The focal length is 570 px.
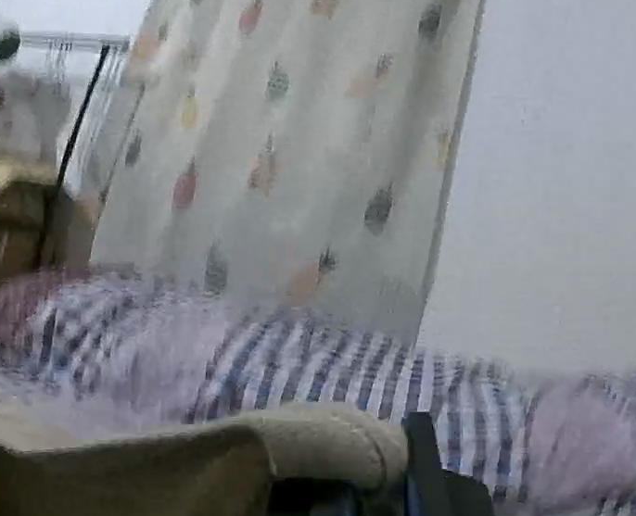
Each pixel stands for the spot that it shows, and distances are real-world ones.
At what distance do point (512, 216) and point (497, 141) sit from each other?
224 millimetres

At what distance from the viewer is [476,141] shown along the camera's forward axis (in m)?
1.557

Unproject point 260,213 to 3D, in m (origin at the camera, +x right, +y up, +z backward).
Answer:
(-0.177, 0.135, -1.725)

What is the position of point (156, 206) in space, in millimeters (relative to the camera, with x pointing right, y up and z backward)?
(-541, 173, -1839)

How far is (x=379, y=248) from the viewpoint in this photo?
63.34 inches

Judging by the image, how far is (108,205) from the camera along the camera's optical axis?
1895 millimetres

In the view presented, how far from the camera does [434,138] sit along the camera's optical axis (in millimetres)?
1596

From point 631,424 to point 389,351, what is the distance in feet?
1.956

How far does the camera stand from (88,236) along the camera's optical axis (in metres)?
1.876

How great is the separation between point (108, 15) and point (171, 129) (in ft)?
2.104

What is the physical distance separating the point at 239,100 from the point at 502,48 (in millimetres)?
842

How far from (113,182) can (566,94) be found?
59.25 inches

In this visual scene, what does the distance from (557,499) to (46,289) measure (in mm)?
1266

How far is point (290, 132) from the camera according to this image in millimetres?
1726

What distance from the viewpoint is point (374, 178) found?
64.30 inches

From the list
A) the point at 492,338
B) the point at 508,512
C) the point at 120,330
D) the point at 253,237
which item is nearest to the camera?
the point at 508,512

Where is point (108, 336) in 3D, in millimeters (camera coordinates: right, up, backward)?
(-480, -174, -1224)

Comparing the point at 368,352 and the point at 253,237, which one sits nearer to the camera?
the point at 368,352

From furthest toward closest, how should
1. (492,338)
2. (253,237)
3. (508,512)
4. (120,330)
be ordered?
(253,237), (492,338), (120,330), (508,512)

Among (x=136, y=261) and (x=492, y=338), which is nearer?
(x=492, y=338)

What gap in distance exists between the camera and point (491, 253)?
151.2 centimetres

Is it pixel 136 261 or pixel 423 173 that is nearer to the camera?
pixel 423 173

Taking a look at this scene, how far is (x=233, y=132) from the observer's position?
178.6cm
